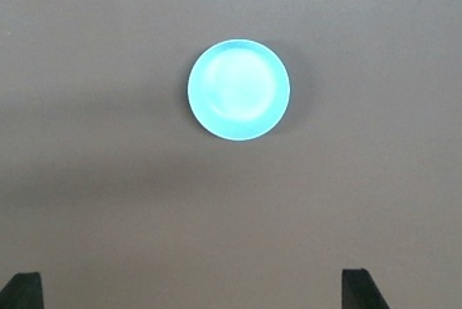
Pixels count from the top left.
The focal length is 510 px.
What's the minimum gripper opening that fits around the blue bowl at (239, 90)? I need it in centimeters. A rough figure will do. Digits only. 13
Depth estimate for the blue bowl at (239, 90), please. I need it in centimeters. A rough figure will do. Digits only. 64
